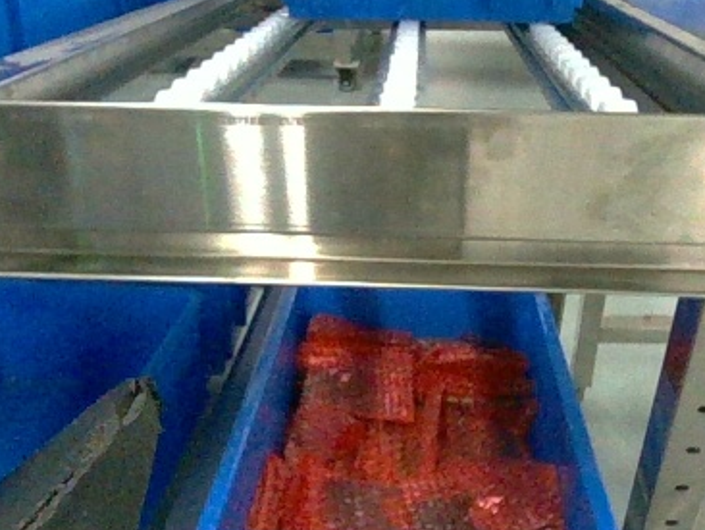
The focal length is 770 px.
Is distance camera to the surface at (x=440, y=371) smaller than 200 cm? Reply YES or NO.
YES
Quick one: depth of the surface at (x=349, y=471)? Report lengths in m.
0.842 m
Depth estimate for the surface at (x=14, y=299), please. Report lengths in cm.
107.5 cm
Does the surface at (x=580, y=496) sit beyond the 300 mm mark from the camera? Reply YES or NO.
YES
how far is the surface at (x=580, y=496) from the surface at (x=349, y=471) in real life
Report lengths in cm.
25.0 cm
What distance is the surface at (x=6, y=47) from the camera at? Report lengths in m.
0.547 m
